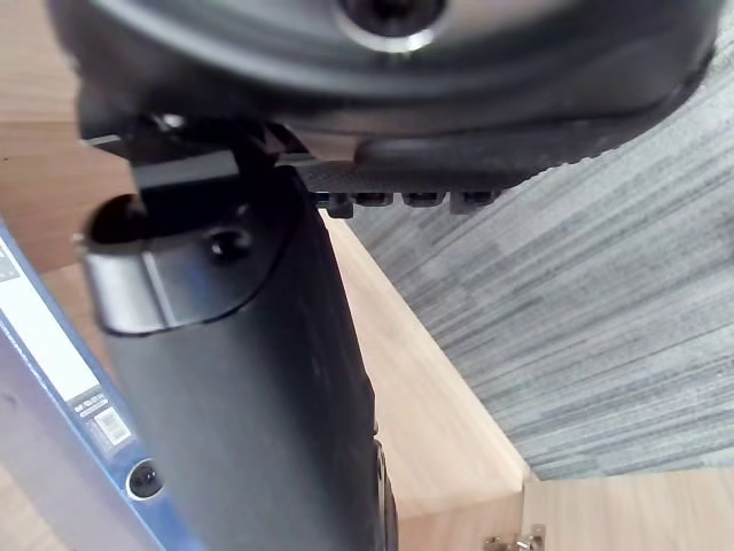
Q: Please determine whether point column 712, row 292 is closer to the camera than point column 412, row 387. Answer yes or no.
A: yes
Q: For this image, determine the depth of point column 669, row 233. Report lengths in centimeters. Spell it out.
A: fifty centimetres
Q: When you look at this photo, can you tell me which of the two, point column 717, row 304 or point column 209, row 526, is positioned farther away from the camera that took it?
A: point column 717, row 304
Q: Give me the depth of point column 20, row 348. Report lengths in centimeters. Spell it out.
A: twenty-one centimetres
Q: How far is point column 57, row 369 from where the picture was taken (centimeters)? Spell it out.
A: twenty-two centimetres
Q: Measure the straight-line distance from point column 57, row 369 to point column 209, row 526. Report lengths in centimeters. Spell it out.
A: twenty-two centimetres
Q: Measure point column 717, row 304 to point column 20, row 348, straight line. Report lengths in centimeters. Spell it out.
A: seventy-seven centimetres
